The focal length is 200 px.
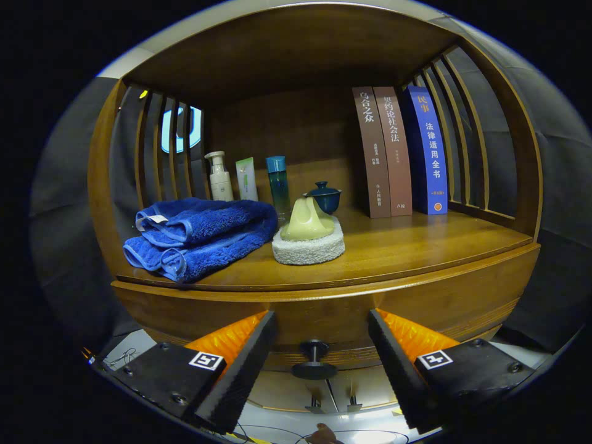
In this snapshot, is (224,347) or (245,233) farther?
(245,233)

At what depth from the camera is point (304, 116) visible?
1.398 ft

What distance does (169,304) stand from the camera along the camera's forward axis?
15.0 centimetres

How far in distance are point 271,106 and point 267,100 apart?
0.02m

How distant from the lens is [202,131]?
43.5 cm

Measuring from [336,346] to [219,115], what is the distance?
0.60m

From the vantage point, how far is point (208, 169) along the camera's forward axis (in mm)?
461

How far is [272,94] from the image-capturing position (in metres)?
0.42

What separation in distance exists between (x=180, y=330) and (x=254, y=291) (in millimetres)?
114

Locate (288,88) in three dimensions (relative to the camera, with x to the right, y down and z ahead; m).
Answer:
(-0.035, -0.385, 0.401)

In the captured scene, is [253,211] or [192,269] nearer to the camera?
[192,269]

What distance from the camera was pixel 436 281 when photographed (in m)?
0.11

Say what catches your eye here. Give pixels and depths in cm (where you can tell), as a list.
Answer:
- folded blue towel (200, 237): 18.7 cm
- drawer knob (314, 357)
- pale handle (306, 221): 18.9 cm
- countertop (417, 246): 17.3 cm

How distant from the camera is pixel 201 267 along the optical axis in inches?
6.58

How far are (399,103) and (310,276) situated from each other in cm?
37.0

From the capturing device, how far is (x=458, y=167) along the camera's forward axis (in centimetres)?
26.2

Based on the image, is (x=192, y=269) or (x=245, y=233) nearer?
(x=192, y=269)

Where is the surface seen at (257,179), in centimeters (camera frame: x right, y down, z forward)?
(-9.7, -12.1, 48.4)
